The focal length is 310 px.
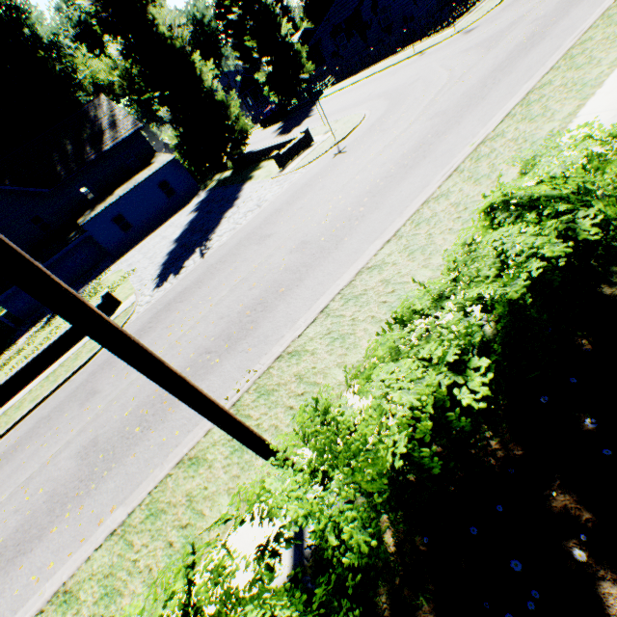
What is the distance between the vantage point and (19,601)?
220 inches

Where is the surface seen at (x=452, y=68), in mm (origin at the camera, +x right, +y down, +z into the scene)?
(7165, -11909, 15336)

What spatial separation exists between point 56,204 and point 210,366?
3114 cm

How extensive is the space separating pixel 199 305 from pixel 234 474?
6.91 meters

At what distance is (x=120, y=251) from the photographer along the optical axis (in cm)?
2775

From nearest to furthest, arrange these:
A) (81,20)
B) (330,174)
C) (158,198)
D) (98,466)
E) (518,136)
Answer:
1. (98,466)
2. (518,136)
3. (330,174)
4. (158,198)
5. (81,20)

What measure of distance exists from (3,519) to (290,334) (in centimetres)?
854

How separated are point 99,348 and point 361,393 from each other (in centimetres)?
1315

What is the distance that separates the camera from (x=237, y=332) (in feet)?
27.0

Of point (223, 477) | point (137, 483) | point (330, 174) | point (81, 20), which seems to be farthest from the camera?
point (81, 20)

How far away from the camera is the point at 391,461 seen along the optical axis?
2.47 metres

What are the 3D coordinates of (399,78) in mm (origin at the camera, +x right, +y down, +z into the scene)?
(5897, -14883, 19969)

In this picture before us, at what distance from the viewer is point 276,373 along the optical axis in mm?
6188

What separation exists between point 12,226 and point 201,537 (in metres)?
34.8

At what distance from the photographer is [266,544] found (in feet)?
10.7

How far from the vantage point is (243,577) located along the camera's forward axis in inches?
153

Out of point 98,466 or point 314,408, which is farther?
point 98,466

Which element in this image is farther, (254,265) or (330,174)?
(330,174)

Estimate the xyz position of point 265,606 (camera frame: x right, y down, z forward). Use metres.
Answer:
(-0.30, 2.06, 2.13)

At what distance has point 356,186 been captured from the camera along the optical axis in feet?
36.3

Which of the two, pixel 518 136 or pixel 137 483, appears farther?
pixel 518 136

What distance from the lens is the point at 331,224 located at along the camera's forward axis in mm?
9969

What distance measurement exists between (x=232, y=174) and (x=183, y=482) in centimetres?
2626
